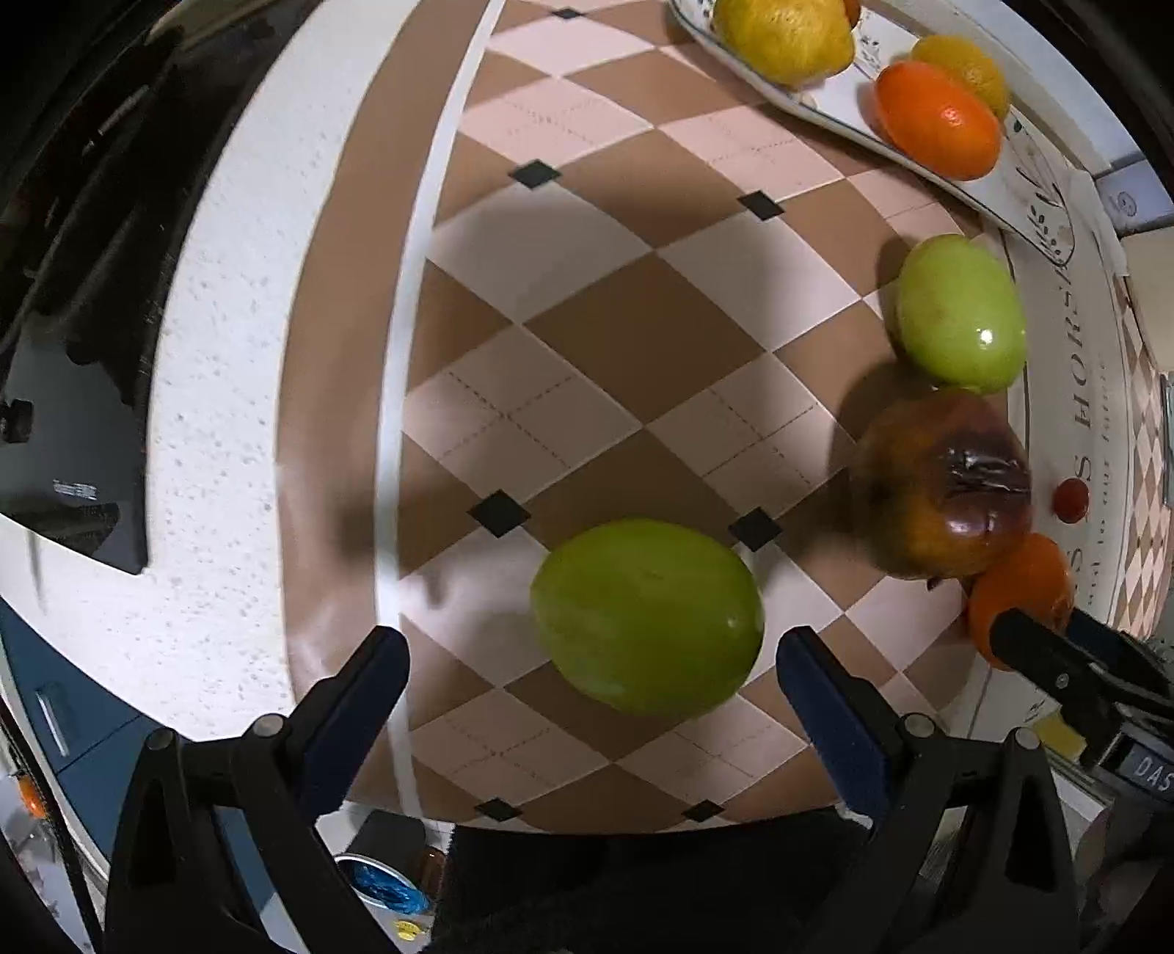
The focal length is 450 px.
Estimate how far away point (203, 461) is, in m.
0.132
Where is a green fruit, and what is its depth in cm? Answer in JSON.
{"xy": [650, 614], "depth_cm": 9.7}
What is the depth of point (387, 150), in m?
0.125
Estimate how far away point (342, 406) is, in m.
0.134
